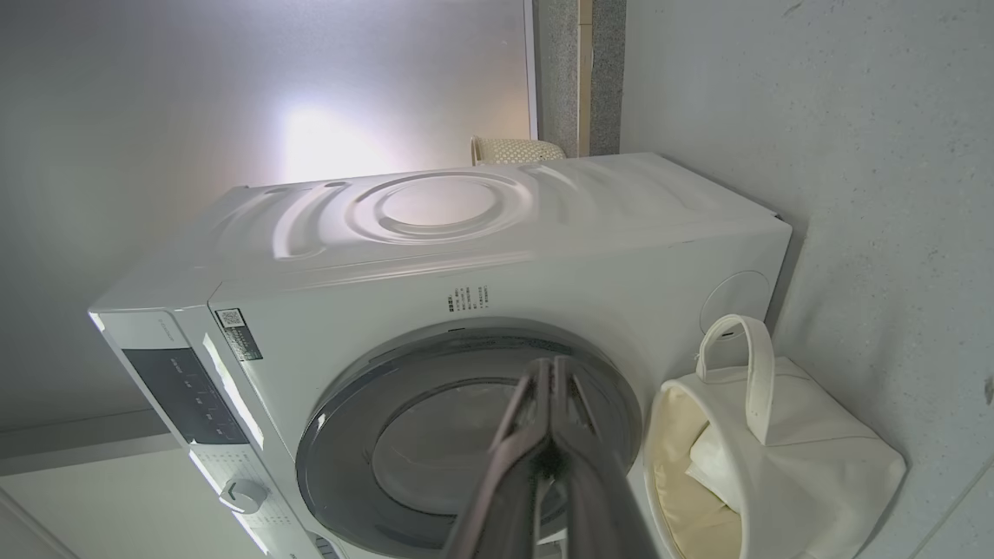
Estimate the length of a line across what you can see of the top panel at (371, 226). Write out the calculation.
Actual span ≈ 80.1 cm
Opposite edges: (159, 253), (715, 184)
Span in pixels = √((715 − 159)² + (253 − 184)²) = 560 px
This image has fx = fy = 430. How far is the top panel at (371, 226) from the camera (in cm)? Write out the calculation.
Distance from the camera = focal length × actual span / span in pixels = 430 × 80.1 / 560 = 61.5 cm
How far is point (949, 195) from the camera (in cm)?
39.8
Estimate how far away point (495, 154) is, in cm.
107.3
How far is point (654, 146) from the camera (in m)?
0.936
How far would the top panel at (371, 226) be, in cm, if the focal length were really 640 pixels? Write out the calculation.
Distance from the camera = focal length × actual span / span in pixels = 640 × 80.1 / 560 = 91.5 cm
